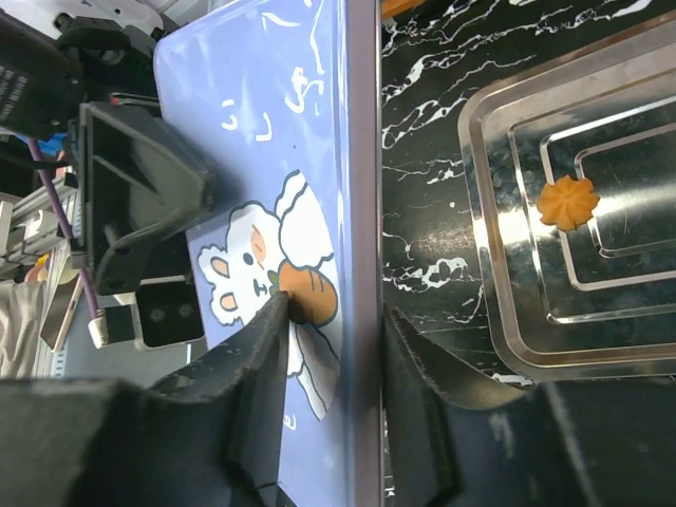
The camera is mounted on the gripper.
Range to the point at [564, 112]? No need to be exact.
approximately 344 mm
Estimate the camera's range to the point at [496, 153]. No need to be exact.
approximately 369 mm
Work out how far the point at [440, 316] is from the camera's viewpoint. No need to be exact.
approximately 368 mm
